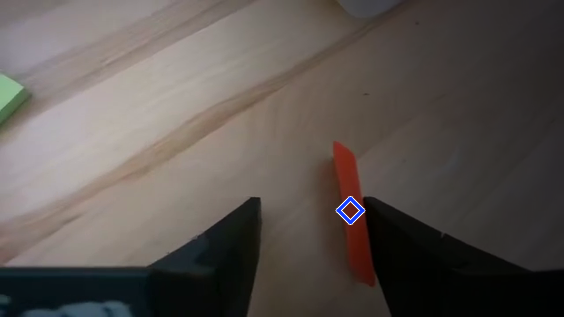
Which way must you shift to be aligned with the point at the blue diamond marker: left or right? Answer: From what I can see, right.
